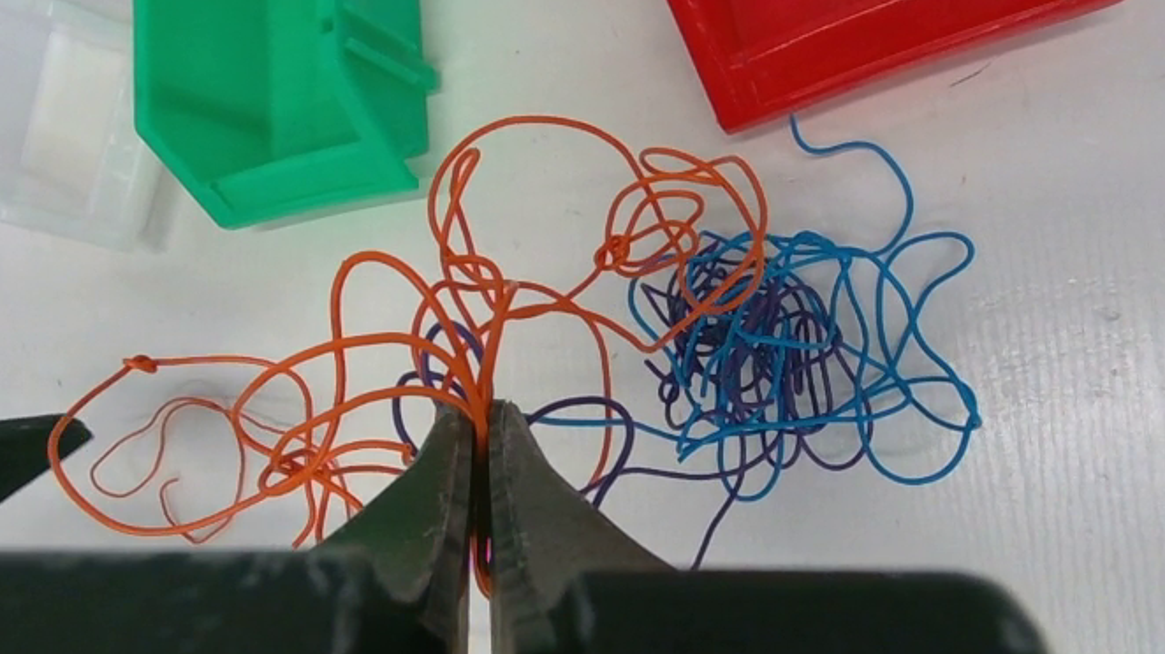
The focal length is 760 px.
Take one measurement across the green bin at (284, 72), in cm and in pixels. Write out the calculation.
Physical size ≈ 13.4 cm
Edge pixels: (136, 63), (421, 57)
Apparent size = √((421 − 136)² + (63 − 57)²) = 285 px
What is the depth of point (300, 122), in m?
0.41
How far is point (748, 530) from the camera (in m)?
0.29
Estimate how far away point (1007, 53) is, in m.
0.26
